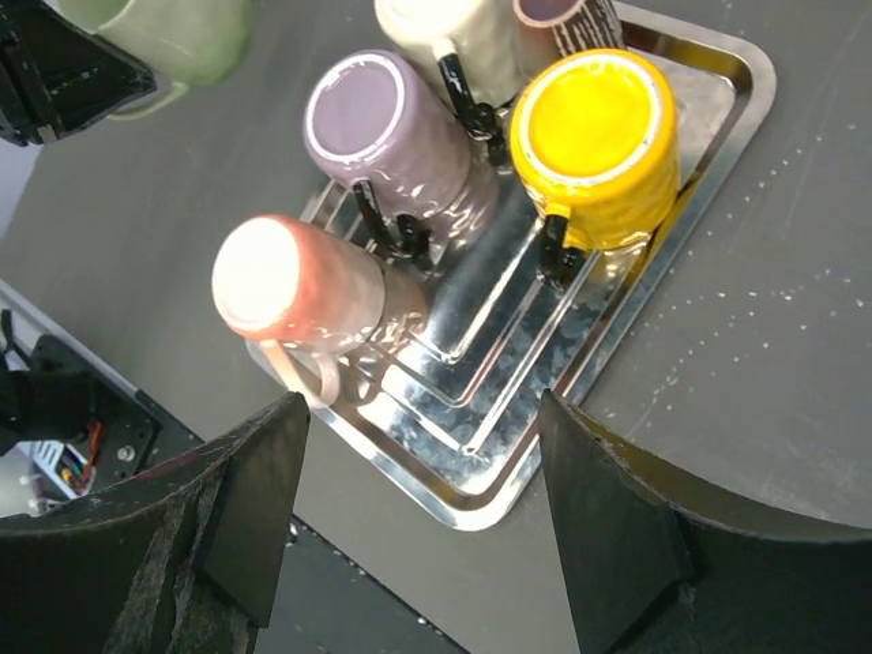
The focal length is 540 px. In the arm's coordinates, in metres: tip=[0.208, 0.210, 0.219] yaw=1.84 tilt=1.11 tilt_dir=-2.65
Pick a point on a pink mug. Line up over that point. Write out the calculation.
Pink mug: pixel (297, 292)
Going straight down, the gripper lands at: (557, 422)
Gap right in the image ≈ -0.136 m
Gap up in the image ≈ 0.075 m
Image right, in the arm's axes = (cos(yaw), sin(yaw)) = (cos(1.84), sin(1.84)) = (-0.266, 0.964)
Image up, in the arm's axes = (-sin(yaw), cos(yaw)) = (-0.964, -0.266)
Move = gap right · image right + gap up · image up = -0.136 · (-0.266, 0.964) + 0.075 · (-0.964, -0.266) = (-0.036, -0.151) m
Goal = tip + move = (0.208, 0.210) + (-0.036, -0.151) = (0.172, 0.059) m
Distance to move = √((-0.036)² + (-0.151)²) = 0.155 m
Lined up to begin with (within 0.02 m)? 0.155 ≥ 0.02, so no
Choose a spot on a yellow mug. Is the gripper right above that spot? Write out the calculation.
Yellow mug: pixel (594, 121)
Going straight down, the gripper lands at: (557, 422)
Gap right in the image ≈ 0.040 m
Gap up in the image ≈ 0.147 m
Image right, in the arm's axes = (cos(yaw), sin(yaw)) = (cos(1.84), sin(1.84)) = (-0.266, 0.964)
Image up, in the arm's axes = (-sin(yaw), cos(yaw)) = (-0.964, -0.266)
Move = gap right · image right + gap up · image up = 0.040 · (-0.266, 0.964) + 0.147 · (-0.964, -0.266) = (-0.152, -0.001) m
Goal = tip + move = (0.208, 0.210) + (-0.152, -0.001) = (0.056, 0.209) m
Distance to move = √((-0.152)² + (-0.001)²) = 0.152 m
Lined up (within 0.02 m)? 0.152 ≥ 0.02, so no
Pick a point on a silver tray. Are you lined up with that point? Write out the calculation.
Silver tray: pixel (438, 405)
Going straight down, the gripper lands at: (557, 422)
Gap right in the image ≈ -0.082 m
Gap up in the image ≈ 0.012 m
Image right, in the arm's axes = (cos(yaw), sin(yaw)) = (cos(1.84), sin(1.84)) = (-0.266, 0.964)
Image up, in the arm's axes = (-sin(yaw), cos(yaw)) = (-0.964, -0.266)
Move = gap right · image right + gap up · image up = -0.082 · (-0.266, 0.964) + 0.012 · (-0.964, -0.266) = (0.010, -0.082) m
Goal = tip + move = (0.208, 0.210) + (0.010, -0.082) = (0.218, 0.128) m
Distance to move = √(0.010² + (-0.082)²) = 0.083 m
Lined up (within 0.02 m)? 0.083 ≥ 0.02, so no
